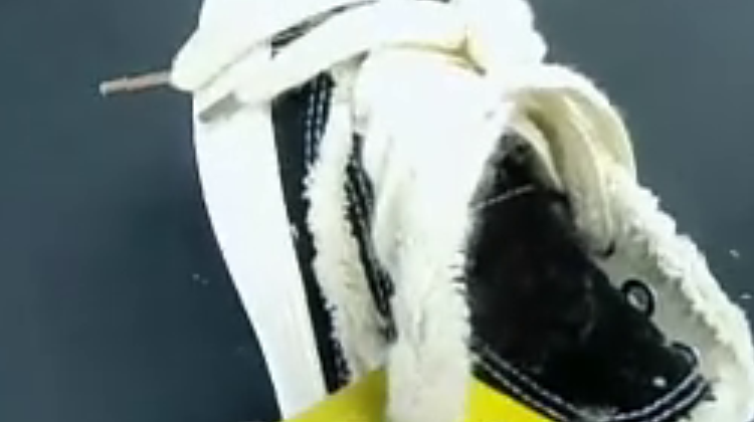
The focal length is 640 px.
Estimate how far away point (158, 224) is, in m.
0.262
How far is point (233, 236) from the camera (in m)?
0.128
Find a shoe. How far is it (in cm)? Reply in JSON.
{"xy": [432, 215], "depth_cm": 9.4}
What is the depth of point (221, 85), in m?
0.133
